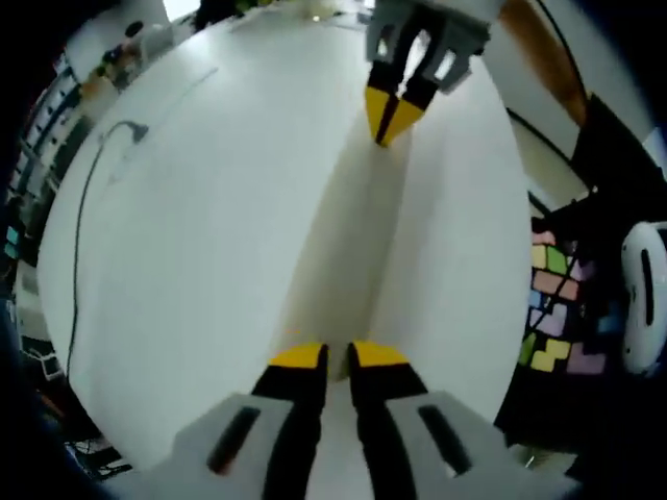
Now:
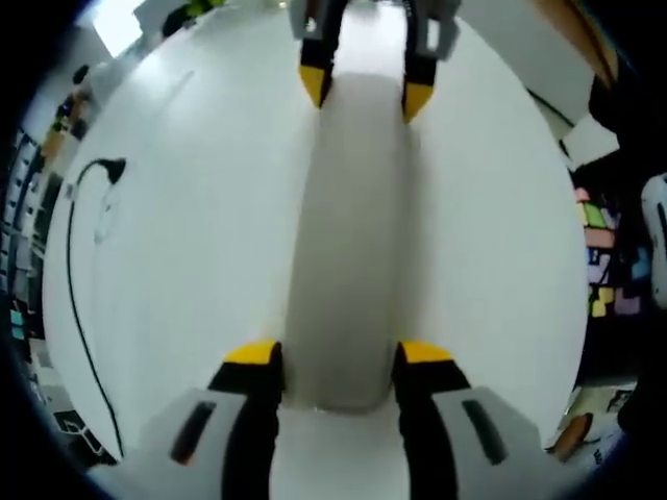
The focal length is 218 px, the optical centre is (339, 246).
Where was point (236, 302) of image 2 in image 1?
[177, 236]
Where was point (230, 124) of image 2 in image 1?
[219, 122]
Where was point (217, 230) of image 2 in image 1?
[184, 191]
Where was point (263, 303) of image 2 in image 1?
[190, 240]
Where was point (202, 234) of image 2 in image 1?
[176, 192]
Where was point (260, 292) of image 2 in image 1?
[191, 233]
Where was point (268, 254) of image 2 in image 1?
[204, 211]
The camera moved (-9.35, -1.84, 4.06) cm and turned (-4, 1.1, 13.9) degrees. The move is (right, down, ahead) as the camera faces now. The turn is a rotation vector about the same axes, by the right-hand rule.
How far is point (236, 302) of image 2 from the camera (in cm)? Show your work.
Same point in image 1: (177, 236)
Lens distortion: too large to triangulate
Depth ≈ 12.5 cm
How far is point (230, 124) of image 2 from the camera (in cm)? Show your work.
Same point in image 1: (219, 122)
Lens distortion: too large to triangulate
Depth ≈ 16.2 cm
